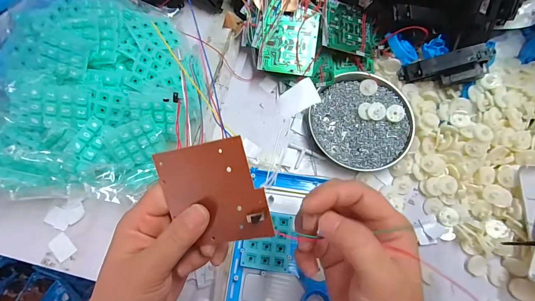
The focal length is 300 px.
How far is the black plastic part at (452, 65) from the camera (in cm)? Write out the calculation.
Opposite edges: (398, 78), (494, 54)
True span ≈ 12.9 cm
Apparent span = √((494 - 398)² + (78 - 54)²) = 99 px
Distance from the camera = focal length · true span / apparent span = 300 · 12.9 / 99 = 39.1 cm
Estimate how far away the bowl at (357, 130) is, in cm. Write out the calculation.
Opposite edges: (307, 121), (415, 121)
True span ≈ 14.5 cm
Apparent span = 415 - 307 = 108 px
Distance from the camera = focal length · true span / apparent span = 300 · 14.5 / 108 = 40.3 cm
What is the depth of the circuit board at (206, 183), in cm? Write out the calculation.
Opposite edges: (200, 143), (226, 241)
True span ≈ 7.0 cm
Apparent span = √((226 - 200)² + (241 - 143)²) = 101 px
Distance from the camera = focal length · true span / apparent span = 300 · 7.0 / 101 = 20.8 cm
